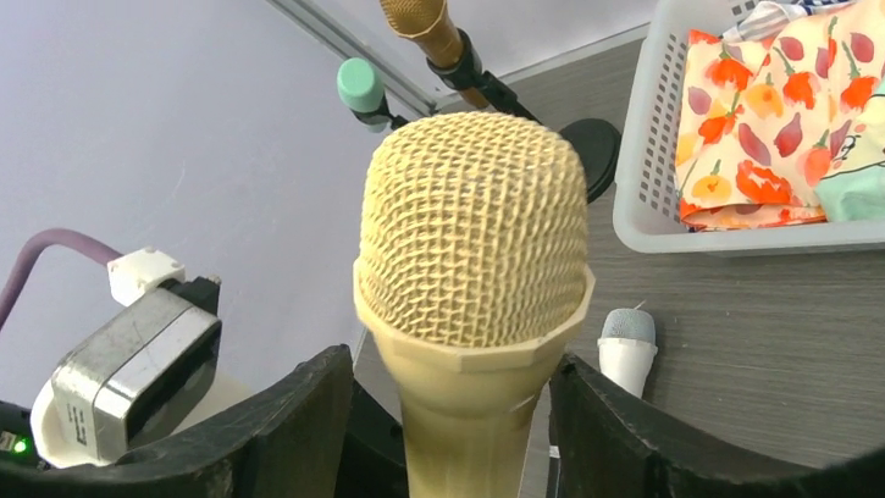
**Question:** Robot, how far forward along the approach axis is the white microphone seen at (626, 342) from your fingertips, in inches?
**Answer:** 6.6 in.

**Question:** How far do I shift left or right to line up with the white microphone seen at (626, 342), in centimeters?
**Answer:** Right by 14.0 cm.

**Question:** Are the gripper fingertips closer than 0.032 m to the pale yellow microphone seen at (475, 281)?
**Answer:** No.

